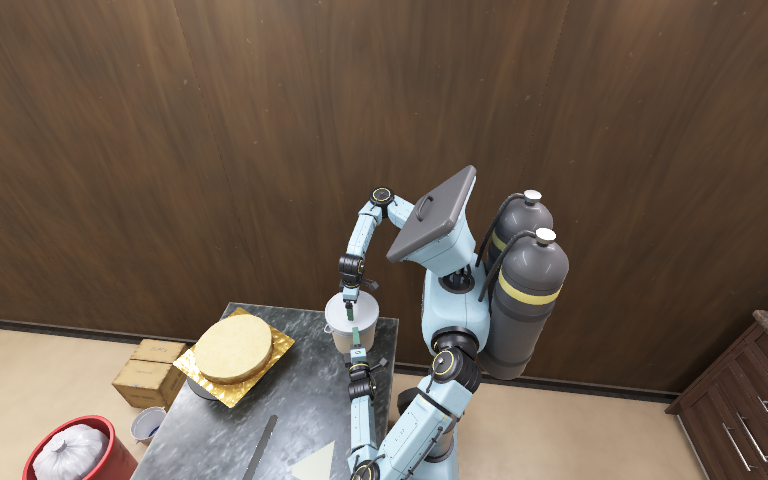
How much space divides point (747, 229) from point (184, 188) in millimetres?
2354

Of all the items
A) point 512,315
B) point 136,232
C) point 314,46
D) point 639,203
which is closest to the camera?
point 512,315

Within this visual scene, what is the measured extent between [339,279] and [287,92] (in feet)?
3.142

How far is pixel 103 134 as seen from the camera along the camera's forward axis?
1.563 metres

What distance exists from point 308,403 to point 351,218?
77.4 centimetres

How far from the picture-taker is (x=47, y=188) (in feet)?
5.882

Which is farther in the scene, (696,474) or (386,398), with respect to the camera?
(696,474)

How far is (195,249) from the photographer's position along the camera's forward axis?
1942 millimetres

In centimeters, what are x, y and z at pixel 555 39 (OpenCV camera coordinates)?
(52.5, -61.4, 115.4)

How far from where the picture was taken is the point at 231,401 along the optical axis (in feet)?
4.090

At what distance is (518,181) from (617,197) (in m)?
0.389

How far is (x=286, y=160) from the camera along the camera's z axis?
153.9 cm

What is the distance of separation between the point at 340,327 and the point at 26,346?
2.553 metres

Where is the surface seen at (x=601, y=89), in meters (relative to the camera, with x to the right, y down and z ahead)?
(0.709, -0.491, 1.229)

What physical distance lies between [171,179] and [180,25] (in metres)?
0.665

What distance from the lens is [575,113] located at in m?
1.286

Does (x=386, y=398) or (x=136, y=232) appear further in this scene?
(x=136, y=232)

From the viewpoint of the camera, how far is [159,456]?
1.196 metres

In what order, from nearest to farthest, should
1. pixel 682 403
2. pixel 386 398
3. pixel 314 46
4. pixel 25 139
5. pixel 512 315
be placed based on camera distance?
pixel 512 315 → pixel 314 46 → pixel 386 398 → pixel 25 139 → pixel 682 403

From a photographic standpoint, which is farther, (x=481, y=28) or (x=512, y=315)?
(x=481, y=28)

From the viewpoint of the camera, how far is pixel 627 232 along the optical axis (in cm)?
156.7

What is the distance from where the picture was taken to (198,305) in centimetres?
225.0

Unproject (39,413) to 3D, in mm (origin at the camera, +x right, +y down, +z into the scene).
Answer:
(-1992, 1003, 2178)
